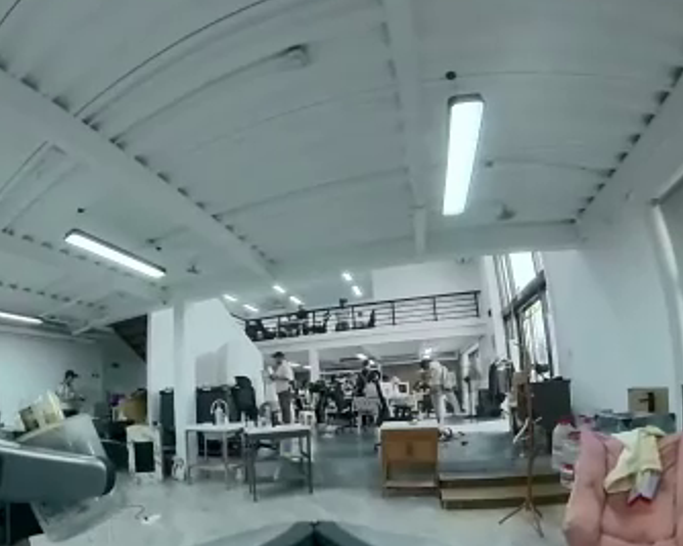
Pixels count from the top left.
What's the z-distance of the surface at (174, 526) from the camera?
approx. 1858 millimetres
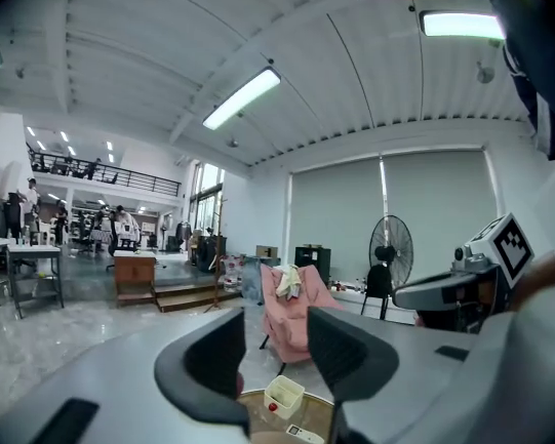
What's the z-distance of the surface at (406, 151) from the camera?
approx. 1928 millimetres
